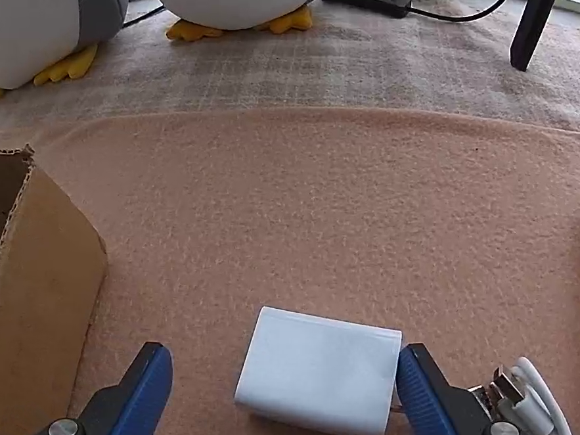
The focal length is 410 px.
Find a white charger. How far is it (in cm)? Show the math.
Position in the image: (318, 382)
Edge pixels: (245, 358), (394, 388)
Apparent size = sqrt((394 - 245)**2 + (388 - 358)**2) = 152 px
Real size ~ 4.6 cm
Depth = focal length * real size / apparent size = 410 * 4.6 / 152 = 12.4 cm
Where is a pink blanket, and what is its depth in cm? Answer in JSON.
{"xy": [314, 208], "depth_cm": 17.3}
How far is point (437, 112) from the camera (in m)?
0.190
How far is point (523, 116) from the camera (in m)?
0.192
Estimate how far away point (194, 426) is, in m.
0.133
